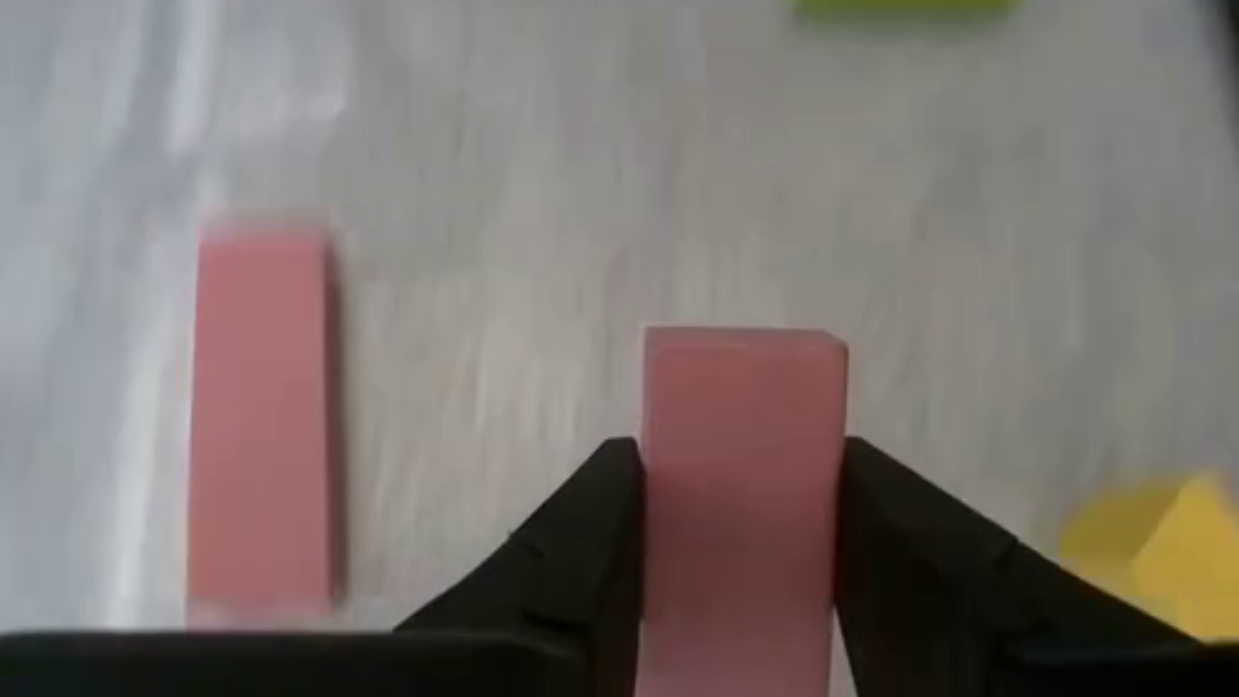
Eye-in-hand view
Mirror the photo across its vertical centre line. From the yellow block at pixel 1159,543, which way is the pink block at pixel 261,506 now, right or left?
right

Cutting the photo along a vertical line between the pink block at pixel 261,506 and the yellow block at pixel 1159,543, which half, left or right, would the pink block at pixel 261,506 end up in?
left

